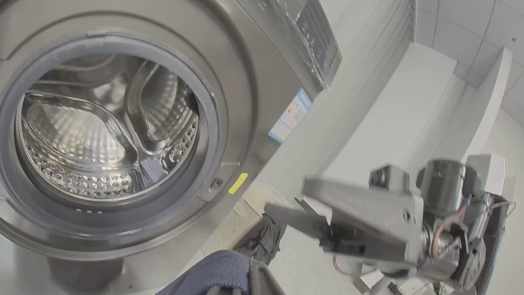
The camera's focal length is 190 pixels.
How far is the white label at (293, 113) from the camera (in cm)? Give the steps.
Physical size ≈ 11.3 cm
Edge pixels: (274, 139), (307, 95)
Apparent size = √((307 - 274)² + (139 - 95)²) = 55 px
Distance = focal length × physical size / apparent size = 190 × 11.3 / 55 = 39.0 cm
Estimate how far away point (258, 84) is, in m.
0.284
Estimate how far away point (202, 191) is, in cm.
37.2
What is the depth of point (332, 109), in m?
1.541
